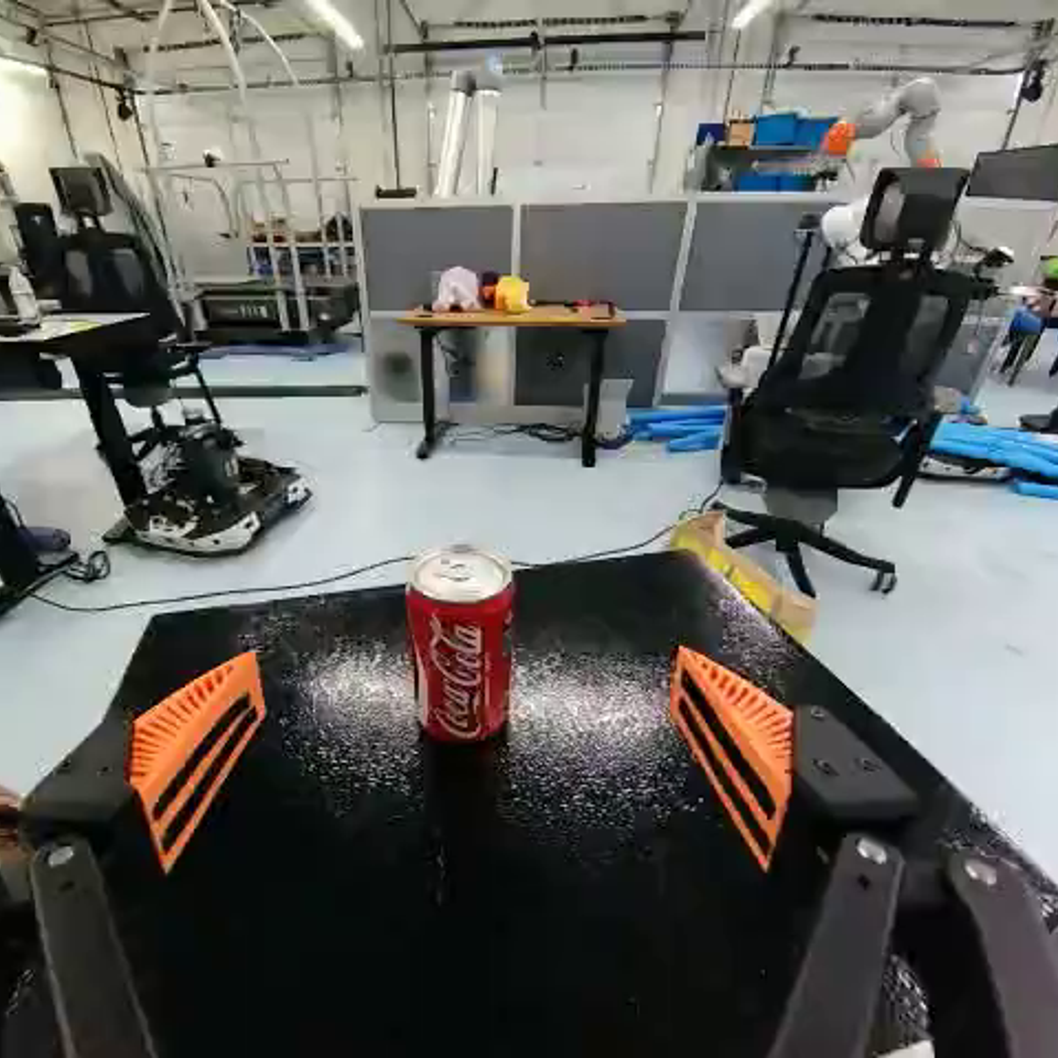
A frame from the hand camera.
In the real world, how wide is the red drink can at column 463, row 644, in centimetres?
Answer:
5.2
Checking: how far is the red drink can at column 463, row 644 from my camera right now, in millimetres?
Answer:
267
